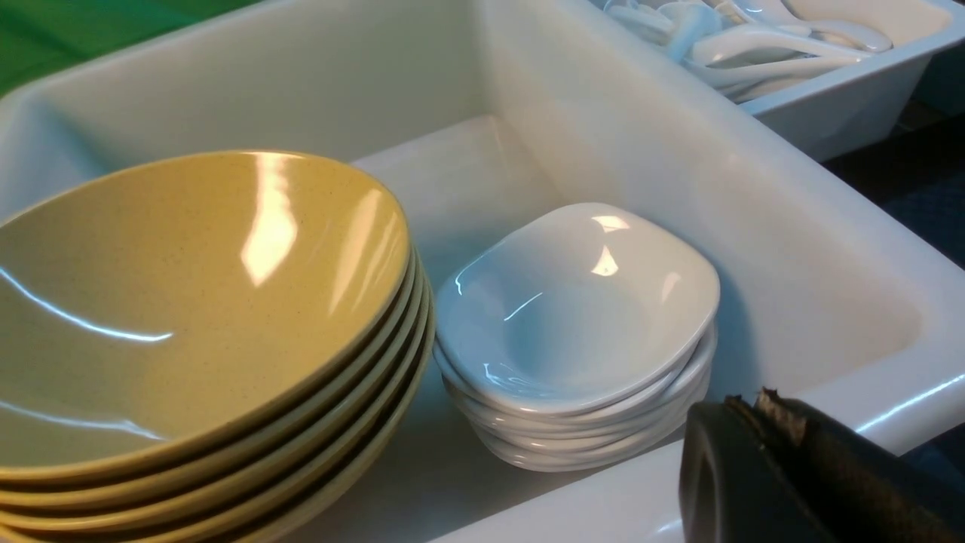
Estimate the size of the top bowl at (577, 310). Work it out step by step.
Real size ≈ 12.4 cm
Edge pixels: (473, 387), (679, 239)
Apparent size = √((679 - 473)² + (387 - 239)²) = 254 px
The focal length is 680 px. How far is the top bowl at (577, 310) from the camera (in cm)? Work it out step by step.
Distance = focal length · real size / apparent size = 680 · 12.4 / 254 = 33.2 cm
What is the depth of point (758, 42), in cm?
47.8
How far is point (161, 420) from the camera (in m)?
0.30
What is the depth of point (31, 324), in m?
0.31
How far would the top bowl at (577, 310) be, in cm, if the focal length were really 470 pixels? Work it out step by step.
Distance = focal length · real size / apparent size = 470 · 12.4 / 254 = 22.9 cm
